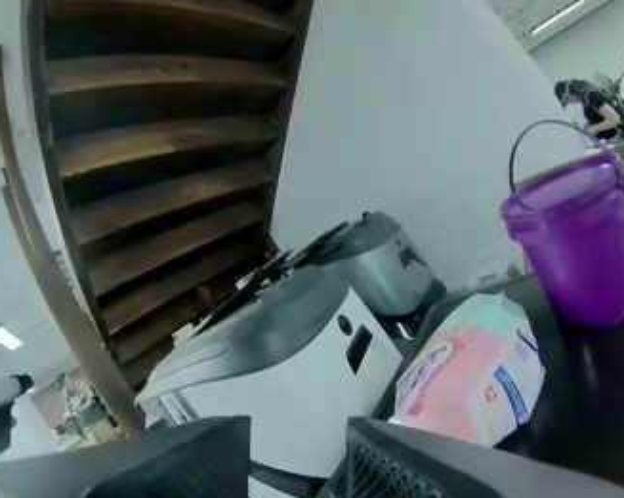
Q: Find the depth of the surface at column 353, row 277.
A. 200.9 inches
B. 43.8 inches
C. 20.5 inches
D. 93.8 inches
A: B
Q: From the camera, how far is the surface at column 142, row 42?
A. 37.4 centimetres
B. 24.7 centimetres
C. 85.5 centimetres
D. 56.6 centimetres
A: C
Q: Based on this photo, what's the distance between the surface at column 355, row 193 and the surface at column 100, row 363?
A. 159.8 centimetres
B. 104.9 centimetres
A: A
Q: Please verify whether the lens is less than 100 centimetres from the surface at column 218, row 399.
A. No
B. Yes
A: B
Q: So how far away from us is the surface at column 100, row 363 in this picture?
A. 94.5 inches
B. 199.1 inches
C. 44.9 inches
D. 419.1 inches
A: C
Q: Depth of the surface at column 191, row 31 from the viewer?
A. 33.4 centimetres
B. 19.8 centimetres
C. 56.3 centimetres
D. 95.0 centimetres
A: D
